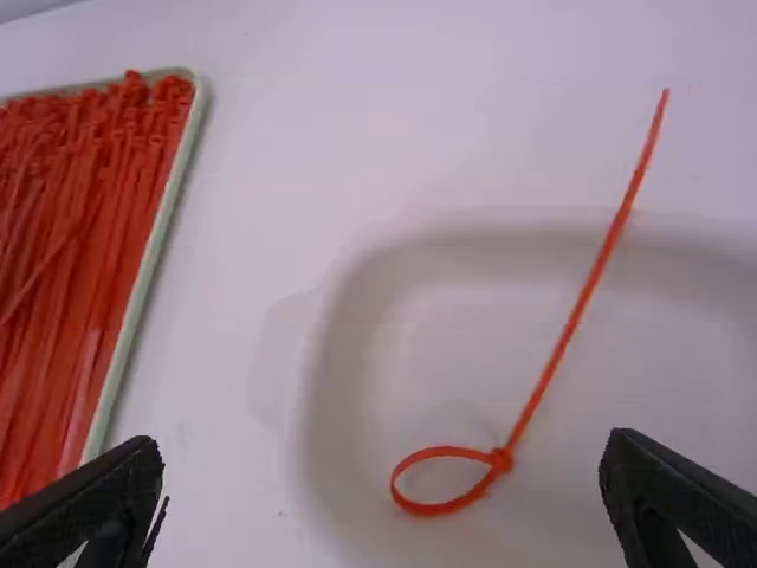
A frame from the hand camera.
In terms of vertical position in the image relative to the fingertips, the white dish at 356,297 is further up.
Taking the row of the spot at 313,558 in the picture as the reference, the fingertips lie above it.
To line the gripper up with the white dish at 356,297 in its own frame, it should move 0.012 meters left and 0.024 meters down.
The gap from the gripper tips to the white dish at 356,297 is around 0.124 meters.
